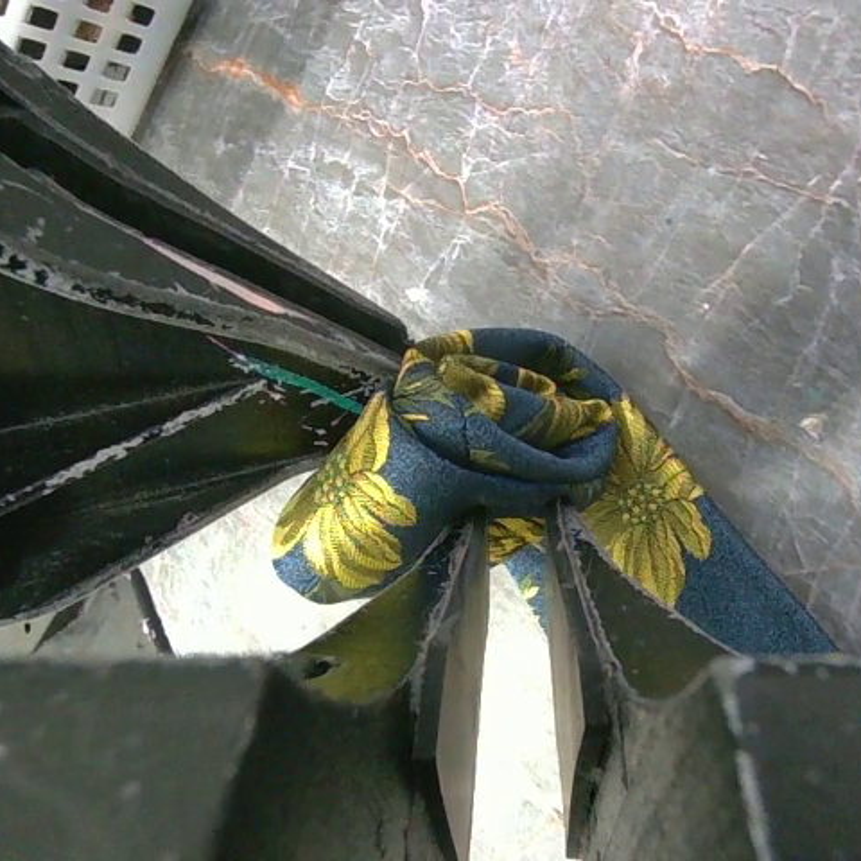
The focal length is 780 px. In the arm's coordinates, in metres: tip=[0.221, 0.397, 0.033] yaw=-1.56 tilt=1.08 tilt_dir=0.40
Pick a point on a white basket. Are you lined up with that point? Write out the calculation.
White basket: pixel (97, 43)
Spot straight below the gripper: (515, 520)
Error right in the picture ≈ -0.154 m
Error up in the picture ≈ 0.145 m
Picture right, in the arm's axes = (cos(yaw), sin(yaw)) = (cos(-1.56), sin(-1.56)) = (0.011, -1.000)
Picture up, in the arm's axes = (-sin(yaw), cos(yaw)) = (1.000, 0.011)
Move = error right × picture right + error up × picture up = -0.154 × (0.011, -1.000) + 0.145 × (1.000, 0.011) = (0.143, 0.156) m
Target = tip + move = (0.221, 0.397) + (0.143, 0.156) = (0.364, 0.553) m
Length of the move = √(0.143² + 0.156²) = 0.212 m
Lined up (within 0.02 m)? 0.212 ≥ 0.02, so no
